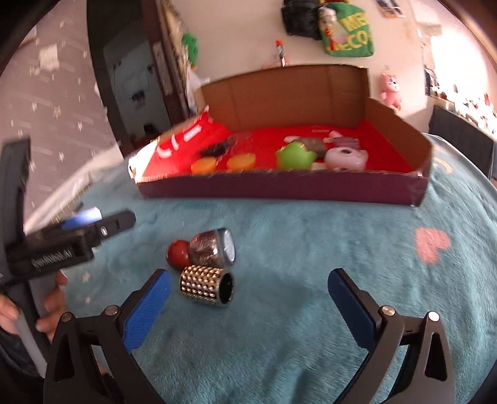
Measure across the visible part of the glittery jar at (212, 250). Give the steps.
Actual span: about 3.6 cm
Endpoints: (188, 256), (234, 245)
Apparent span = sqrt((234 - 188)^2 + (256 - 245)^2) = 47 px
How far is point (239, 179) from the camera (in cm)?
17.8
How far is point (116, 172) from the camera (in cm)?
45.4
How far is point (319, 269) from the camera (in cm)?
12.5
